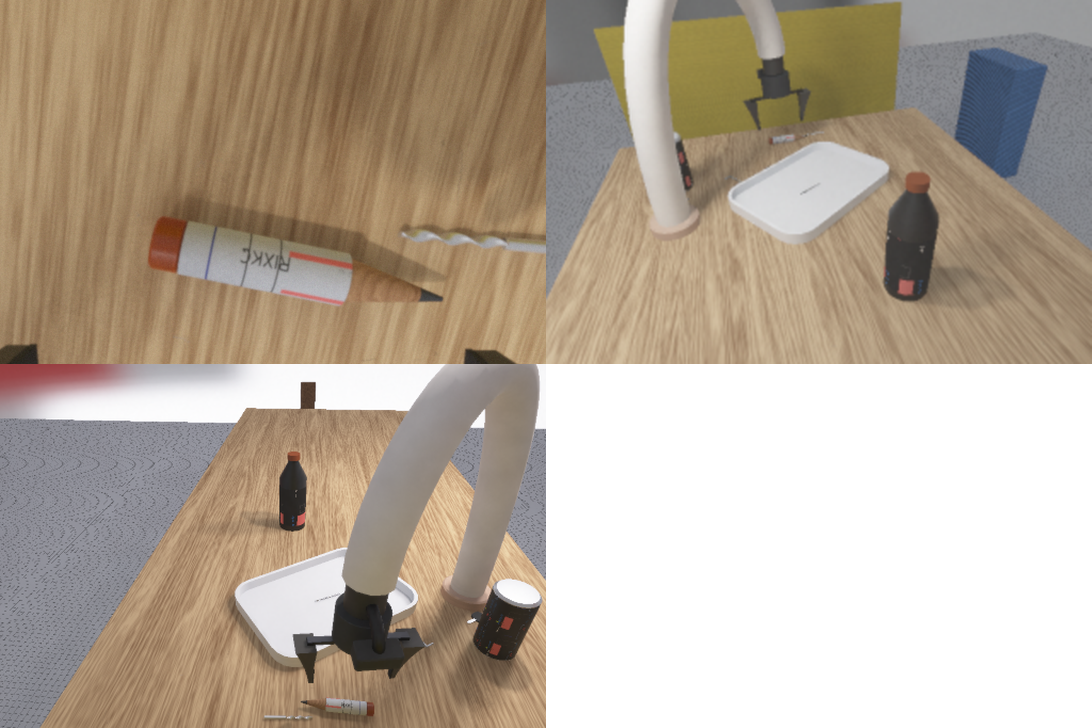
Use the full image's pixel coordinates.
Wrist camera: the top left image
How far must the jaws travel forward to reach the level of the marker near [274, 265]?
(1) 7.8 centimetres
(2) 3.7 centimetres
2
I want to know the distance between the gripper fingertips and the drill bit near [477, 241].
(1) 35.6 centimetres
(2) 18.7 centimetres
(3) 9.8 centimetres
3
